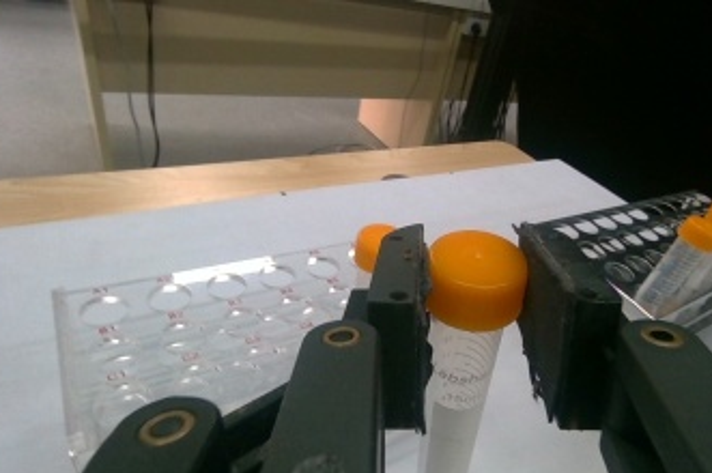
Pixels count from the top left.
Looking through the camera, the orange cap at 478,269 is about 10.0 cm away.
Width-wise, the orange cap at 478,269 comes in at 2.0 cm.
